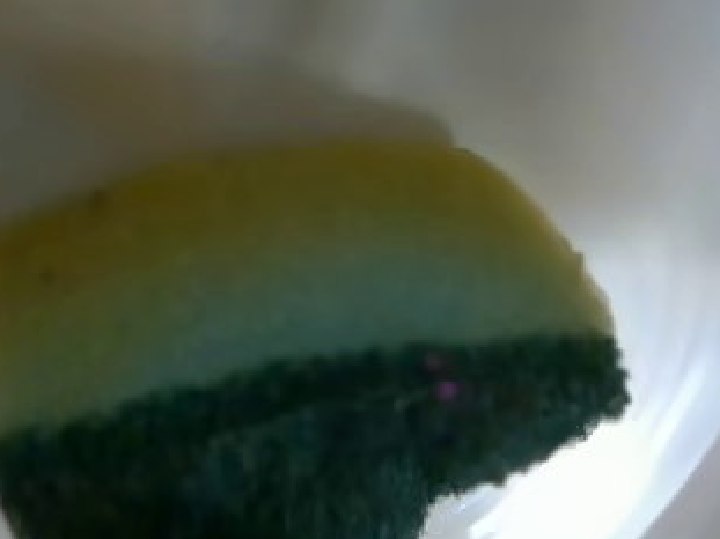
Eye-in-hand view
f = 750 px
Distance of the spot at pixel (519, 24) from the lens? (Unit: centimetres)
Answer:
approximately 8 centimetres
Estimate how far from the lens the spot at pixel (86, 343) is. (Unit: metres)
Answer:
approximately 0.07 metres
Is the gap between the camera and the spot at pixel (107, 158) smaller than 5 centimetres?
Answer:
no
